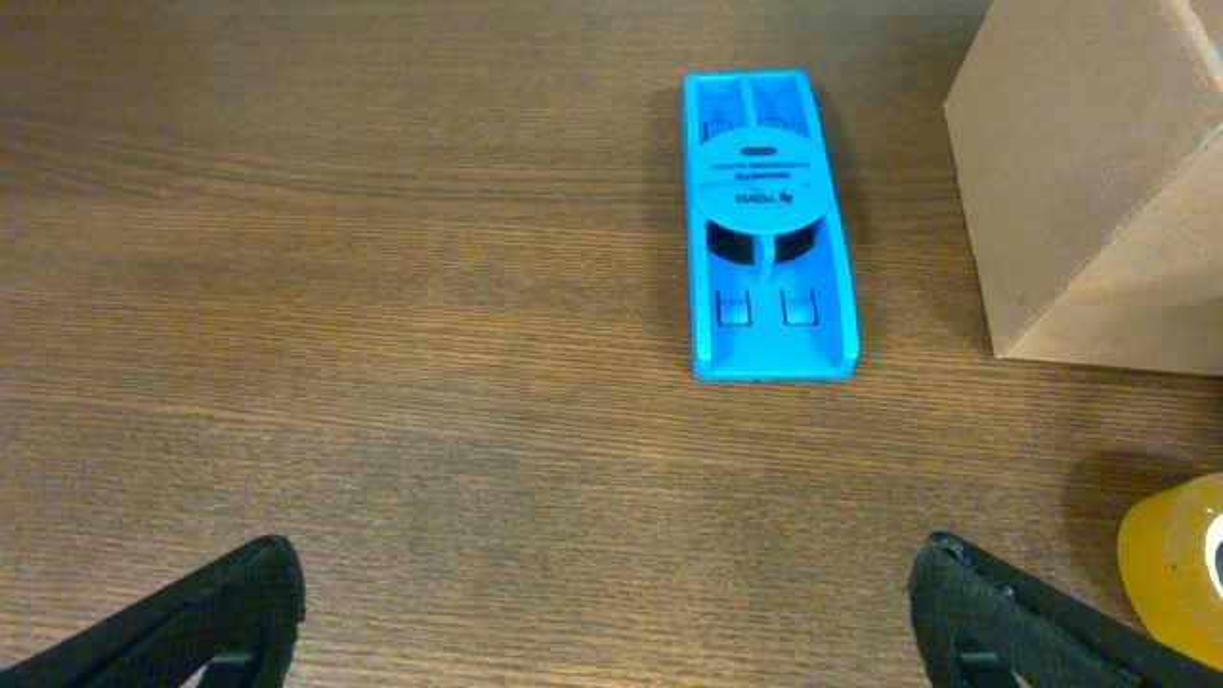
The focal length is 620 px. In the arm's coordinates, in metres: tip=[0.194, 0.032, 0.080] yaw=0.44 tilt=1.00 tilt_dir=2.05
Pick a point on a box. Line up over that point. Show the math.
Box: at (1084, 102)
Going straight down, the gripper lands at: (632, 636)
Gap right in the picture ≈ 0.131 m
Gap up in the picture ≈ 0.126 m
Picture right, in the arm's axes = (cos(yaw), sin(yaw)) = (cos(0.44), sin(0.44)) = (0.905, 0.426)
Picture up, in the arm's axes = (-sin(yaw), cos(yaw)) = (-0.426, 0.905)
Move = gap right × picture right + gap up × picture up = 0.131 × (0.905, 0.426) + 0.126 × (-0.426, 0.905) = (0.065, 0.170) m
Target = tip + move = (0.194, 0.032) + (0.065, 0.170) = (0.259, 0.202) m
Length of the move = √(0.065² + 0.170²) = 0.182 m
Lined up before the move (within 0.02 m)? 0.182 ≥ 0.02, so no
